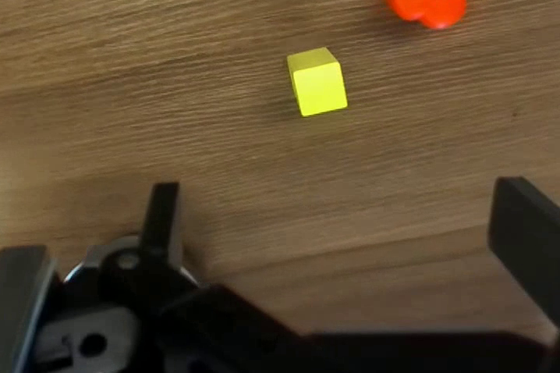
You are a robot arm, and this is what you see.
> How wide should I open the fingers to get around the yellow block, in mm? Leave out the unit.
35
